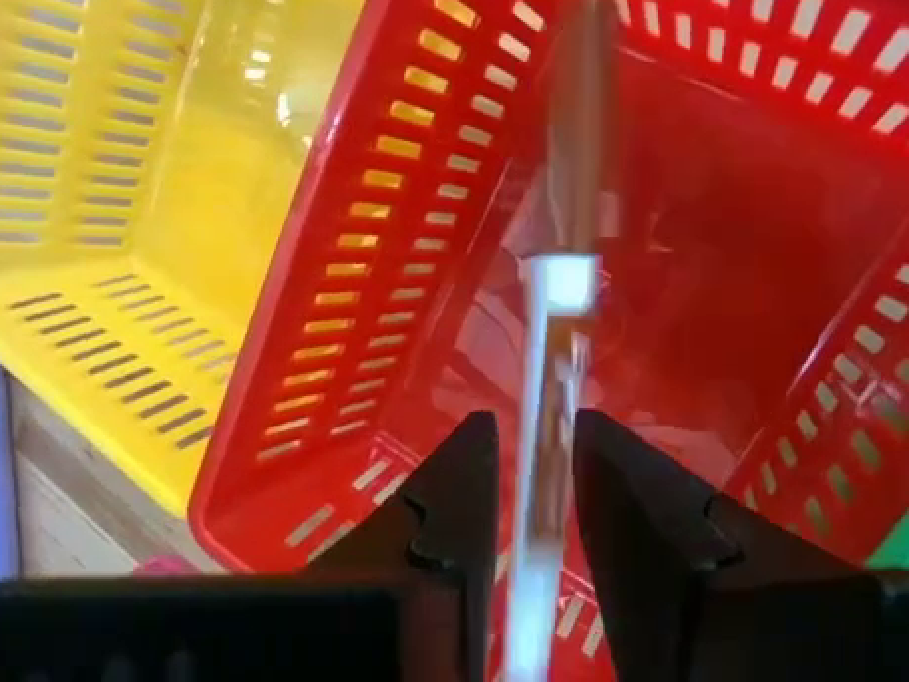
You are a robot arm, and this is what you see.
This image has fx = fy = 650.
> Say how far the tool tip is from the red basket at (866, 325). (in centimetres) Round it.
7 cm
